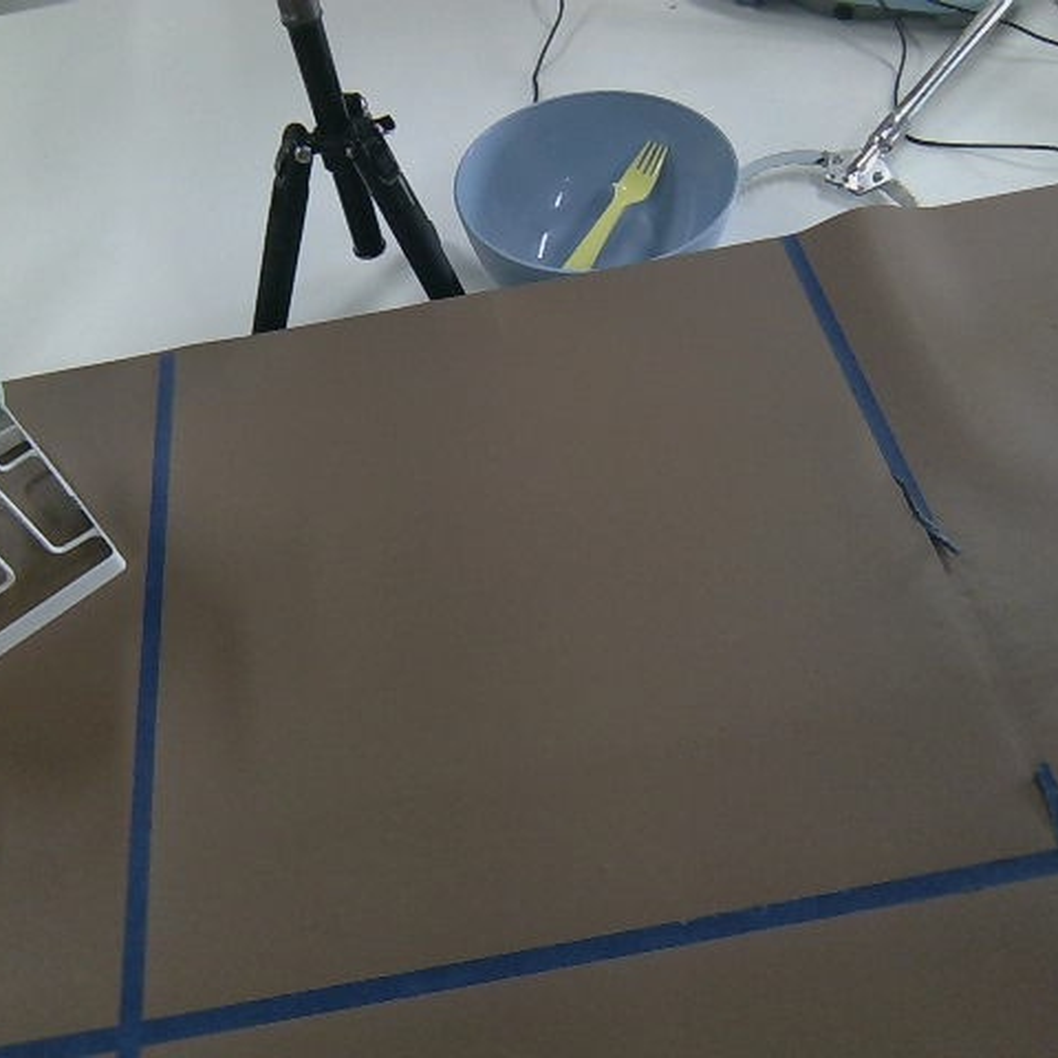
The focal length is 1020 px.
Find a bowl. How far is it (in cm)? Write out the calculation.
Pixel: (534, 177)
Endpoints: (457, 203), (735, 157)
Size in the image = √((735 − 457)² + (203 − 157)²) = 282 px
Real size ≈ 19.5 cm
Distance from the camera = focal length × real size ÷ size in the image = 1020 × 19.5 ÷ 282 = 70.5 cm
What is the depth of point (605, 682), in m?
0.491
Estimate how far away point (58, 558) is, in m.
0.557
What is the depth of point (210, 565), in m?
0.551
